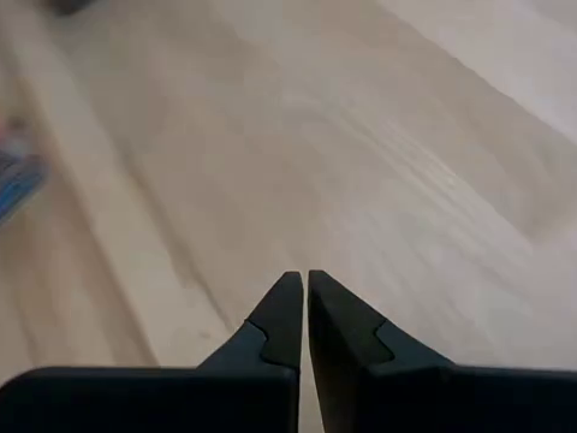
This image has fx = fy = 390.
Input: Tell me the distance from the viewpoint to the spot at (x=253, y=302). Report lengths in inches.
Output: 8 in
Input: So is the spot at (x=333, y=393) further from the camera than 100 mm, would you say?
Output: no
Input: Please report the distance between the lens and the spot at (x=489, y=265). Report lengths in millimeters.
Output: 185 mm
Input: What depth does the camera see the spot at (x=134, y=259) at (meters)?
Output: 0.24 m
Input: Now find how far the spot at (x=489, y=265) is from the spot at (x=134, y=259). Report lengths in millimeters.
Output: 197 mm
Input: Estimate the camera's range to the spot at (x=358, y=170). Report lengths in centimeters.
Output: 22 cm
